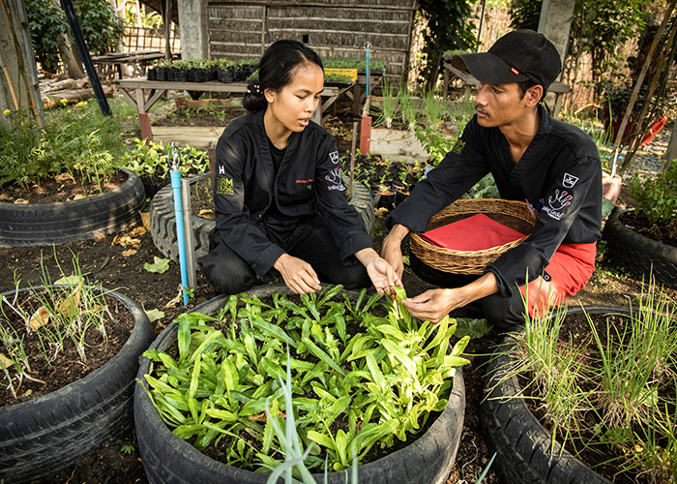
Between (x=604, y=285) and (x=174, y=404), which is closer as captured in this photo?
(x=174, y=404)

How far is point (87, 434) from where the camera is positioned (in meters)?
1.47

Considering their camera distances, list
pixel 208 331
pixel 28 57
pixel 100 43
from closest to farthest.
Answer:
pixel 208 331, pixel 28 57, pixel 100 43

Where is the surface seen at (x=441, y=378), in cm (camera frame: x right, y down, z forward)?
(34, 46, 148)

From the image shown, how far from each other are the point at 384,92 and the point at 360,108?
2702mm

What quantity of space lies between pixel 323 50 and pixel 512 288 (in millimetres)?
7919

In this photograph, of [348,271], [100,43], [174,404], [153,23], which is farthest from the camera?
[153,23]

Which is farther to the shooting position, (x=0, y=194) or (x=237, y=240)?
(x=0, y=194)

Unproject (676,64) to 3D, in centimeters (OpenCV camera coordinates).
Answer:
(635, -334, 832)

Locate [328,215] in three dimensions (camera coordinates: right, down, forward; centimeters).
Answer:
(-5, -13, 222)

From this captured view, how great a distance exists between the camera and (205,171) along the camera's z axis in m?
3.69

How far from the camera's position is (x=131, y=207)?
124 inches

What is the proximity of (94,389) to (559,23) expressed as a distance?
5892 mm

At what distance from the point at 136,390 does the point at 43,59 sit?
1115 cm

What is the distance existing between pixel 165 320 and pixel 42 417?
879mm

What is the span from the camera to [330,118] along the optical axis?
731 cm

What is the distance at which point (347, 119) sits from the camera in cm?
731

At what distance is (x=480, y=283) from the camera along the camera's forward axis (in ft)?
5.58

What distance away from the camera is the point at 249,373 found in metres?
1.53

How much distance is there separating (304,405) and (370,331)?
431 millimetres

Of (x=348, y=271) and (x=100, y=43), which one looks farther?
(x=100, y=43)

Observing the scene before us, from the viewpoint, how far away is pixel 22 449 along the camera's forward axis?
137cm

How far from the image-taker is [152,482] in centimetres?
135
